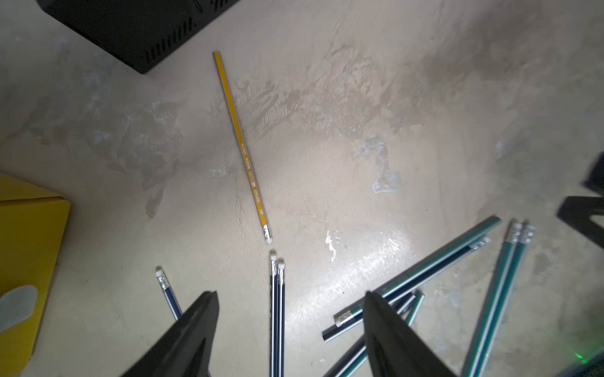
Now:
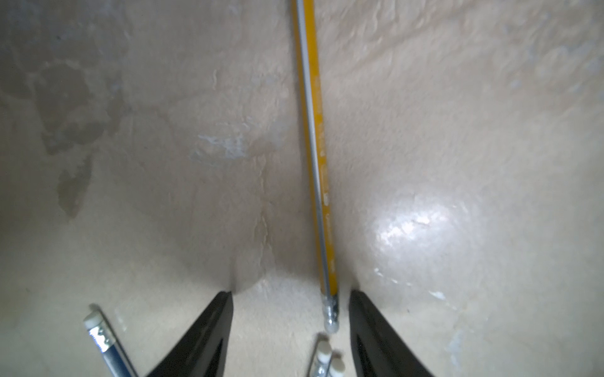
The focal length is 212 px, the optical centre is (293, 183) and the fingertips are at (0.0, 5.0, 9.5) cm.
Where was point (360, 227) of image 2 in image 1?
[273, 192]
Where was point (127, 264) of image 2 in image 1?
[177, 237]
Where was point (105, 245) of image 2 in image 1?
[166, 229]
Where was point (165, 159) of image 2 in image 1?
[195, 182]
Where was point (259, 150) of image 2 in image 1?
[232, 171]
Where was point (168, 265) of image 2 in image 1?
[197, 232]
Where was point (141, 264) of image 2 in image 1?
[184, 235]
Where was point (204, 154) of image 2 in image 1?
[211, 177]
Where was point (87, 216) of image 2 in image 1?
[159, 216]
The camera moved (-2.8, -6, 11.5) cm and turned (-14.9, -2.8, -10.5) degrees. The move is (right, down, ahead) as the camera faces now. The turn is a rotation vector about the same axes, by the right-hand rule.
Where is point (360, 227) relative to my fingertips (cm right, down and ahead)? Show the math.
Match in image 1: (273, 192)
Lens distortion: small
Corrected for the turn = (273, 192) rotated by (14.9, 2.8, 10.5) degrees = (287, 134)
Shift in y = 134 - 227 = -93 px
Pixels from centre = 134 - 183 = -49 px
Depth = (focal length * move down - pixels from centre * move ahead) / shift = (212 * (-6) - (-49) * 11.5) / (-93) = (-1272 - (-563.5)) / (-93) = -708.5 / (-93) = 7.6 cm
Right of the camera = (x - centre x) * depth / focal length = (360 - 293) * 7.6 / 212 = 2.4 cm
Down from the camera = (y - centre y) * depth / focal length = (227 - 183) * 7.6 / 212 = 1.6 cm
Offset = (right, down, depth) - fingertips = (2.4, 1.6, 7.6) - (0.0, 5.0, 9.5) = (2.4, -3.4, -1.9) cm
Between the fingers? no
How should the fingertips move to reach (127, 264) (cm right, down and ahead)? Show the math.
Match in image 1: (177, 237)
Lens distortion: small
Corrected for the turn = (177, 237) rotated by (14.9, 2.8, 10.5) degrees = (190, 160)
Shift in y = 160 - 264 = -104 px
Pixels from centre = 160 - 183 = -23 px
Depth = (focal length * move down - pixels from centre * move ahead) / shift = (212 * (-6) - (-23) * 11.5) / (-104) = (-1272 - (-264.5)) / (-104) = -1007.5 / (-104) = 9.7 cm
Right of the camera ≈ -7.6 cm
Down from the camera ≈ 3.5 cm
Offset = (right, down, depth) - fingertips = (-7.6, 3.5, 9.7) - (0.0, 5.0, 9.5) = (-7.6, -1.5, 0.2) cm
Between the fingers? no
